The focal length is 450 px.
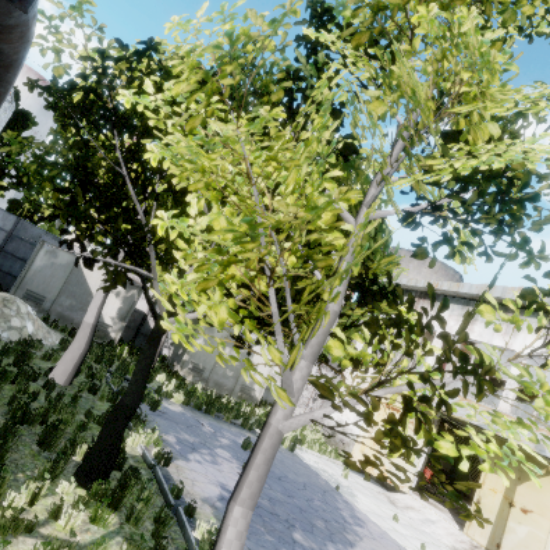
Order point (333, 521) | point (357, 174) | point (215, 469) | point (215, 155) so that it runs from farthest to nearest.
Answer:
point (333, 521), point (215, 469), point (357, 174), point (215, 155)

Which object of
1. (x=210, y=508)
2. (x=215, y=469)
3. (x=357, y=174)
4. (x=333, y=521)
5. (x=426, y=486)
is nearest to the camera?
(x=357, y=174)

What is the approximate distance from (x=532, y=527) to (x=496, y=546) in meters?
1.57

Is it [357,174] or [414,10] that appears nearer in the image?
[414,10]

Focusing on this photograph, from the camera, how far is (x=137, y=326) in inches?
1023

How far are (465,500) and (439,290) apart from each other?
1468cm

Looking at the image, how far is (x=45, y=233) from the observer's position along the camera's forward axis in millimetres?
22648

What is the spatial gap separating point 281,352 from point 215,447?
11707mm

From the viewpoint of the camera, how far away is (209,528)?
864cm

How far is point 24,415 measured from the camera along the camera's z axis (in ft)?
29.4

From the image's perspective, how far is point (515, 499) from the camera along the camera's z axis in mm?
18907

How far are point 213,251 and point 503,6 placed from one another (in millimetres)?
5075

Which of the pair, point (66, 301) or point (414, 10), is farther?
point (66, 301)

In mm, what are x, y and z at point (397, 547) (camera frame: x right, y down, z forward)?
(3471, 7892, 14770)

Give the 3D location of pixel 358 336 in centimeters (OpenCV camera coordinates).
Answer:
(84, 60, 492)

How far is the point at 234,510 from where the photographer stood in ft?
14.7

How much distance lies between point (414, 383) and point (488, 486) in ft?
60.2

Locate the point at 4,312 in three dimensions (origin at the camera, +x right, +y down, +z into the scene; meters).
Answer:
(-9.46, 1.27, 14.89)

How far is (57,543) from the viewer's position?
590 centimetres

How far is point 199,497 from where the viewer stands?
1041 centimetres

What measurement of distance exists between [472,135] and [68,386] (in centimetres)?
1261

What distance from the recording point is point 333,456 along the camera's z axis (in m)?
23.6

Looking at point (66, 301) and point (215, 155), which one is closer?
point (215, 155)
